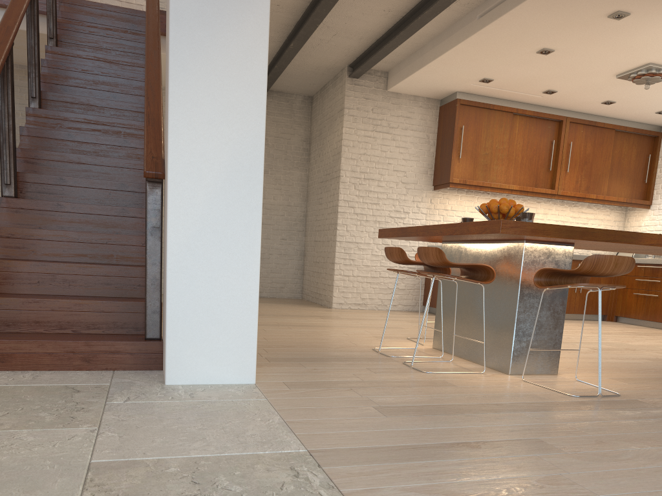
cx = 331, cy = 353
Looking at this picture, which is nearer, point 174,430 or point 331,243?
point 174,430

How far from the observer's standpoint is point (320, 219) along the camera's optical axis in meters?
7.98

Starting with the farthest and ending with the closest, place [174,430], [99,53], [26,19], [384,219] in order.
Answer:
[384,219]
[99,53]
[26,19]
[174,430]

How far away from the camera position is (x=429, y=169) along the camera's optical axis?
24.8ft

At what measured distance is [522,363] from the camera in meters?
3.58

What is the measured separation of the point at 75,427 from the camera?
2049 millimetres

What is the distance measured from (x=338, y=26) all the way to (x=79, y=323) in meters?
4.48

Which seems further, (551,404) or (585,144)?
(585,144)

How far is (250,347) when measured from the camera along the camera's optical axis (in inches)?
113

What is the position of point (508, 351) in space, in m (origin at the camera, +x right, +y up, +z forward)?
(1.13, 0.01, 3.57)

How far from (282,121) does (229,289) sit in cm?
641

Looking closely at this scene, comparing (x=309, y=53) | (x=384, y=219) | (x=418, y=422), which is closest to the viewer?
(x=418, y=422)

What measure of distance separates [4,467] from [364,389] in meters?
1.71

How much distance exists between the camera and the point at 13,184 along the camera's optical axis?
3640mm

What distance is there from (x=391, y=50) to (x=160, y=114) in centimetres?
369

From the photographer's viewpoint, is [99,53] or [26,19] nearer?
[26,19]

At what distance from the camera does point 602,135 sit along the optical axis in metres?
7.80

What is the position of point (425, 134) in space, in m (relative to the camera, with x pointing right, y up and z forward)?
(1.24, 2.89, 7.46)

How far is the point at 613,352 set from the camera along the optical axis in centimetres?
493

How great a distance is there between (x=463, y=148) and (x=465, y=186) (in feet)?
1.52

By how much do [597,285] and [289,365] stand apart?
5.99 feet

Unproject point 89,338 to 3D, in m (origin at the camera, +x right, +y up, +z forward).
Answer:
(-1.29, 0.08, 3.02)

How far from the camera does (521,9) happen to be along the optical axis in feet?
15.5
